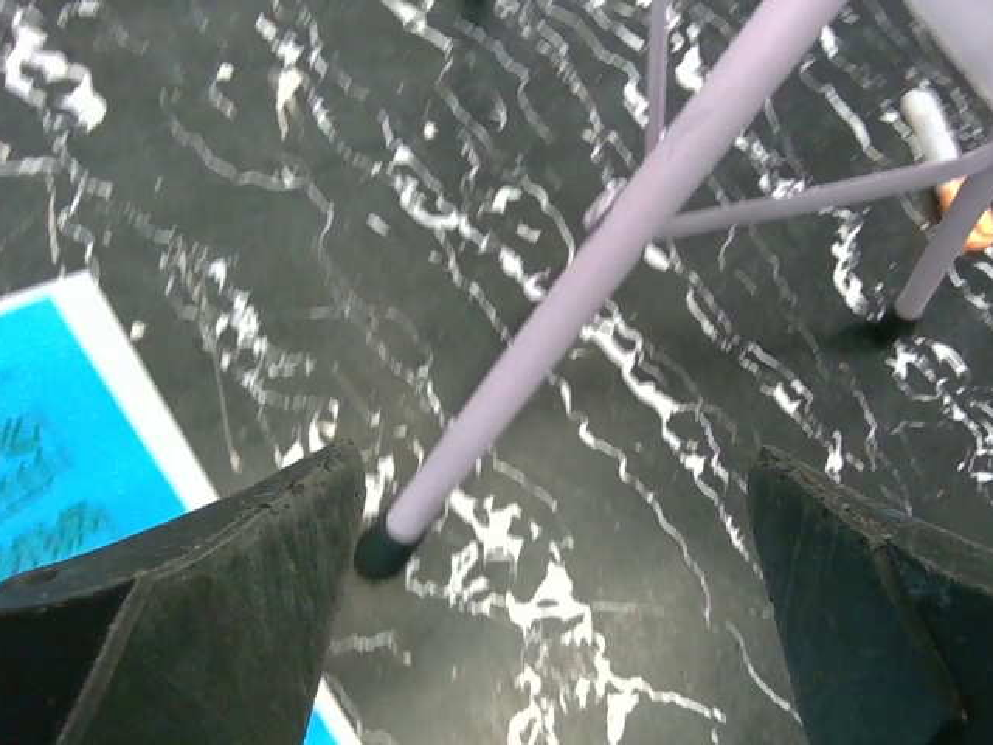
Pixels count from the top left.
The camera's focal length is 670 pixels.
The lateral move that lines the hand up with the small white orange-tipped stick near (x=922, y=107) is 24.1 cm right.
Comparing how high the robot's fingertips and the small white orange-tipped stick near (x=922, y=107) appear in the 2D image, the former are lower.
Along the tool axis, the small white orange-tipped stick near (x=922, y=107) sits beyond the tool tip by 34.2 cm.
